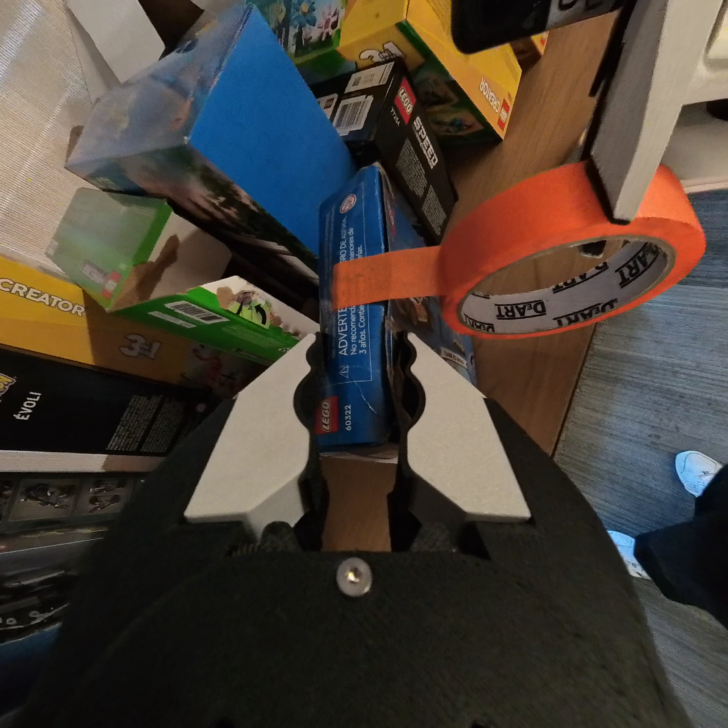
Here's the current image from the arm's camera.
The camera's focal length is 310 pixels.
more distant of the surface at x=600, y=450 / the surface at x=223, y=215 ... surface at x=600, y=450
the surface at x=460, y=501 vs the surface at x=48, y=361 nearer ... surface at x=460, y=501
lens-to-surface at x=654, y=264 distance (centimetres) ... 12
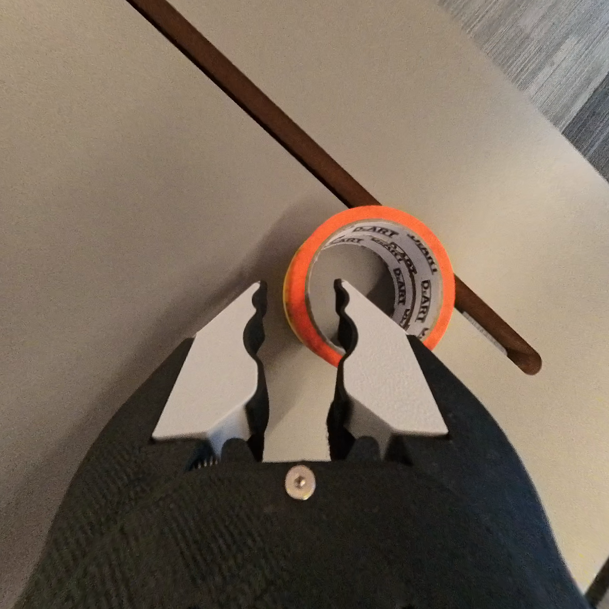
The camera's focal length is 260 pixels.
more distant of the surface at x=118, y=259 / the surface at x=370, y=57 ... surface at x=370, y=57
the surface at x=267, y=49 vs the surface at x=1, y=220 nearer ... surface at x=1, y=220
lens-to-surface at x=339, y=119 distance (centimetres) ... 20
